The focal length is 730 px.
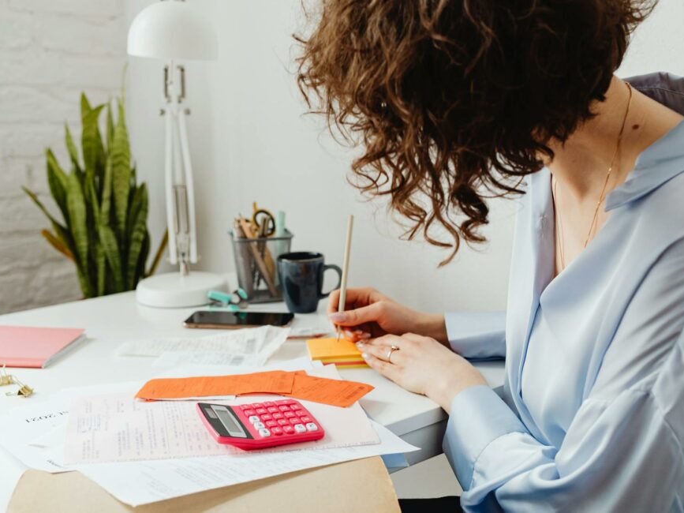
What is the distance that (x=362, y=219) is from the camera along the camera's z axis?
1540 millimetres

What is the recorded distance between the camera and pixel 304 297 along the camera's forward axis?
4.39ft

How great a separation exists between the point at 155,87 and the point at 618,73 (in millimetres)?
1228

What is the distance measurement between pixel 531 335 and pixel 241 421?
0.35m

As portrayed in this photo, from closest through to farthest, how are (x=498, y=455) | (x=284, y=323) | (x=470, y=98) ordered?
1. (x=470, y=98)
2. (x=498, y=455)
3. (x=284, y=323)

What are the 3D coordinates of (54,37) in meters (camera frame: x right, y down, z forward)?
(-0.73, -0.55, 1.85)

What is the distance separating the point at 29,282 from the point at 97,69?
0.59m

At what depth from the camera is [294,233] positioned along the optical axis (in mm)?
1684

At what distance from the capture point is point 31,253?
191 centimetres

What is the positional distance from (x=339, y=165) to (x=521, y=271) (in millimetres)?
690

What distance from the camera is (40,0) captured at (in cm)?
181

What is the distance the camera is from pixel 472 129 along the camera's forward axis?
664 millimetres

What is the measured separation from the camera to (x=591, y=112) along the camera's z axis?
72 centimetres

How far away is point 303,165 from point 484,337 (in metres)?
0.69

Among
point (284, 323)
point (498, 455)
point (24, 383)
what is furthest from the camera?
point (284, 323)

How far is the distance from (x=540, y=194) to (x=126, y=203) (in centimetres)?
109

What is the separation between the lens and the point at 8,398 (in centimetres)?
95

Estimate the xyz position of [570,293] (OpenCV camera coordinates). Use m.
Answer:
(0.25, 0.04, 0.78)

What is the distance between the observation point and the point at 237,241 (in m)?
1.41

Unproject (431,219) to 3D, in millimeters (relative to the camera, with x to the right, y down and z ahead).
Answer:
(93, -39, 749)

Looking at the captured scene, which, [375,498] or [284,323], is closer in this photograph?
[375,498]

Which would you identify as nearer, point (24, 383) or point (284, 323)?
point (24, 383)

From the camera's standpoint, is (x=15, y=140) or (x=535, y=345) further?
(x=15, y=140)
